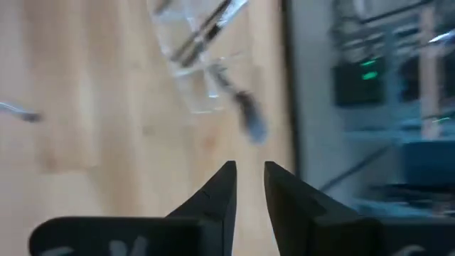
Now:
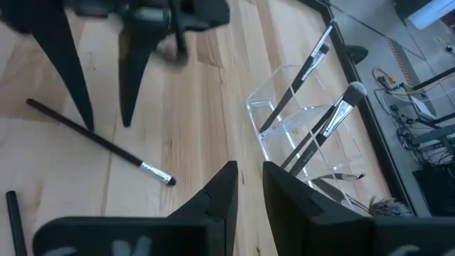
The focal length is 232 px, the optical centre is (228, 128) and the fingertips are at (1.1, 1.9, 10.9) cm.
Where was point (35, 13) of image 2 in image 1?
out of view
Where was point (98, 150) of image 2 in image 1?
out of view
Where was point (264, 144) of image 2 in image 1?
[159, 27]
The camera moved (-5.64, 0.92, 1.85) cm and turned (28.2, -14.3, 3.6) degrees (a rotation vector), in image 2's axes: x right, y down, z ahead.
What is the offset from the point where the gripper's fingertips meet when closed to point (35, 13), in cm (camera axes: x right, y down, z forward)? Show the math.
In image 1: out of view, so can't triangulate
Estimated depth ≈ 12.3 cm
Right of the camera ≈ -10.4 cm
Down from the camera ≈ -6.2 cm
From the fingertips = (right, down, depth) − fingertips = (-10.4, -6.2, 12.3) − (1.1, 1.9, 10.9) = (-11.5, -8.1, 1.4) cm
Between the fingers? no
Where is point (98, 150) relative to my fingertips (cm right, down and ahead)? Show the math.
In image 1: out of view, so can't triangulate
Estimated depth ≈ 19.6 cm
Right of the camera = (x − centre x) × depth / focal length = (98 − 228) × 19.6 / 232 = -11.0 cm
Down from the camera = (y − centre y) × depth / focal length = (150 − 128) × 19.6 / 232 = 1.9 cm
From the fingertips = (right, down, depth) − fingertips = (-11.0, 1.9, 19.6) − (1.1, 1.9, 10.9) = (-12.1, 0.0, 8.7) cm
Between the fingers? no
